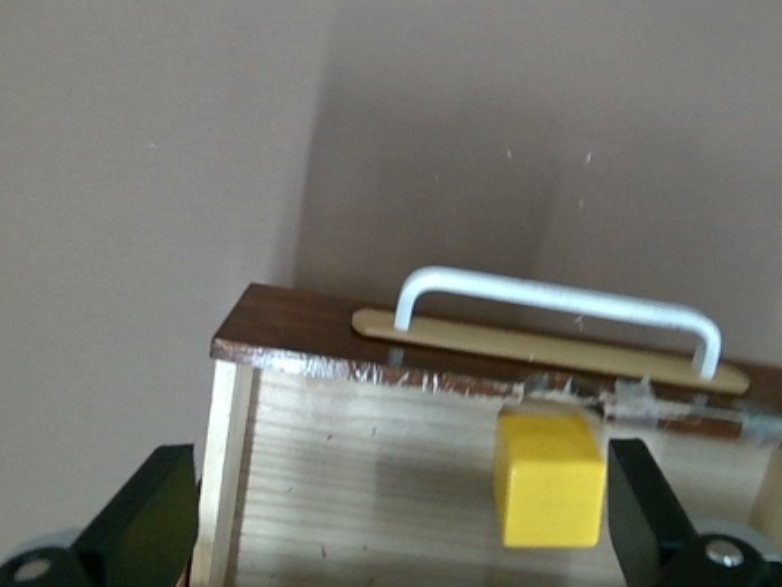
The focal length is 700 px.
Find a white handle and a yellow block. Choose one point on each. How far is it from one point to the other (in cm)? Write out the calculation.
White handle: pixel (465, 282), depth ≈ 33.9 cm
Yellow block: pixel (548, 459), depth ≈ 34.2 cm
Difference across the image ≈ 9.6 cm
Depth difference = 34.2 - 33.9 = 0.3 cm
Distance = √(difference across the image² + depth difference²) = √(9.6² + 0.3²) = 9.6 cm
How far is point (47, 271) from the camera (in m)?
0.48
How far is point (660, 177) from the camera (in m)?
0.48
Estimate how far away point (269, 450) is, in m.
0.39
